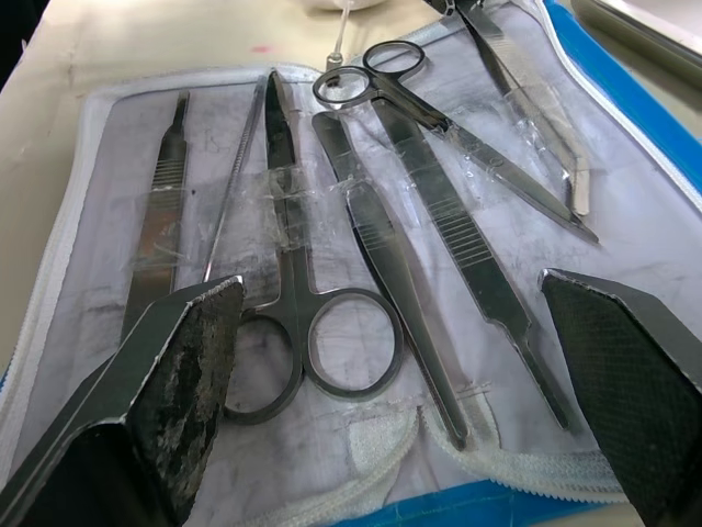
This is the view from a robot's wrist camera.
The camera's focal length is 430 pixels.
The range from the camera to the instruments @ 362,236 is twelve centimetres.
From the lens, the spot at 287,213 is about twelve centimetres away.
For the spot at 395,181 versus the spot at 200,513, the deeper object is the spot at 395,181.
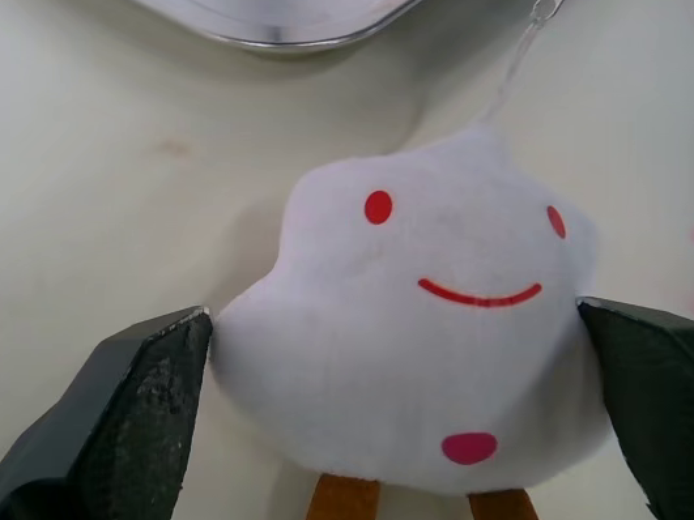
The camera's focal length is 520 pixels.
The range from the camera to the white cloud-shaped charm @ 448,281 is nine centimetres.
From the lens, the spot at 171,383 is about eight centimetres away.
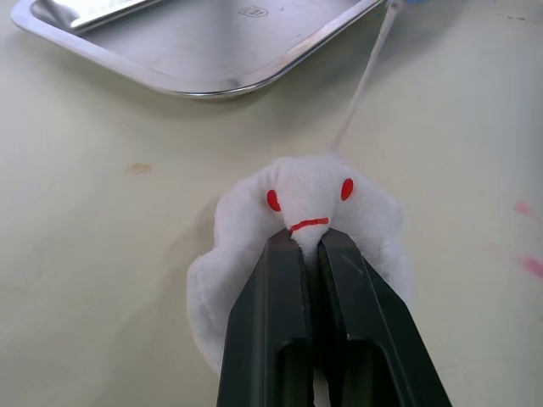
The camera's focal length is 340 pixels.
The range from the camera to the spot at 178,154 is sixteen centimetres.
From the lens, the spot at 419,353 is about six centimetres away.
